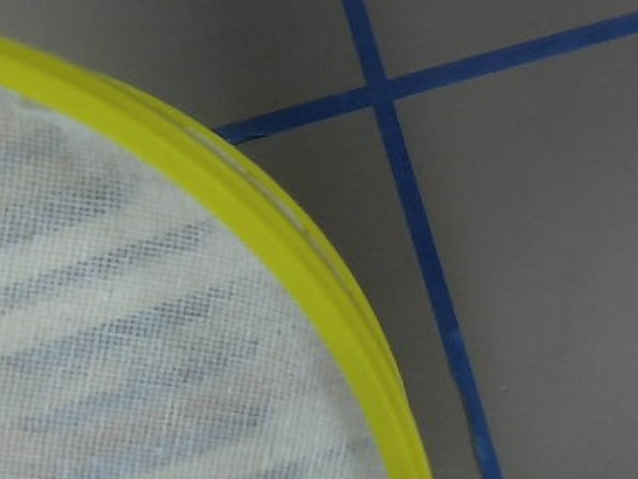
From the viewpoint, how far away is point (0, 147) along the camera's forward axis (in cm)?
17.4

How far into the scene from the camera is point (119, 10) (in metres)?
0.371

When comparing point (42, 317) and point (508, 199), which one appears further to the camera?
point (508, 199)

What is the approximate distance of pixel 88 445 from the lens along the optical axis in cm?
19.3

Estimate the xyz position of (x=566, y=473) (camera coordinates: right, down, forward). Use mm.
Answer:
(122, 115, 365)

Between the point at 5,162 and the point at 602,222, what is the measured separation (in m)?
0.281

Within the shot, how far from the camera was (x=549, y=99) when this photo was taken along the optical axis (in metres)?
0.367

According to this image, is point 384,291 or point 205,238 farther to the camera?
point 384,291

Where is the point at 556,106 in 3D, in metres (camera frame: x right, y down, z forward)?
(0.115, -0.064, 0.366)

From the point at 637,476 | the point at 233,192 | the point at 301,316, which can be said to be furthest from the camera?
the point at 637,476

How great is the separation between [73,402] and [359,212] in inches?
7.93

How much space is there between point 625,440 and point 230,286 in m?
0.270

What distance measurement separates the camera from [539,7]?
1.205ft

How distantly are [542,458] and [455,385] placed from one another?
5.7 cm

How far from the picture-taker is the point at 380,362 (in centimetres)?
12.2

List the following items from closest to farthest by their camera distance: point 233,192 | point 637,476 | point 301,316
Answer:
point 233,192, point 301,316, point 637,476

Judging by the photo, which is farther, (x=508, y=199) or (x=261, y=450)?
(x=508, y=199)

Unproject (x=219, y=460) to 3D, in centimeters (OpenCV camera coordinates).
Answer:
(-2.4, 5.4, 18.6)

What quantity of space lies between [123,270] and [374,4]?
0.769 ft

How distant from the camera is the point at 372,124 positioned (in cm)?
36.8

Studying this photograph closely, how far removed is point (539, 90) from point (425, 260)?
0.099 metres

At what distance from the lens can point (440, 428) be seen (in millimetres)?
366

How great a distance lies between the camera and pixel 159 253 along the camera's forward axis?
0.178 metres
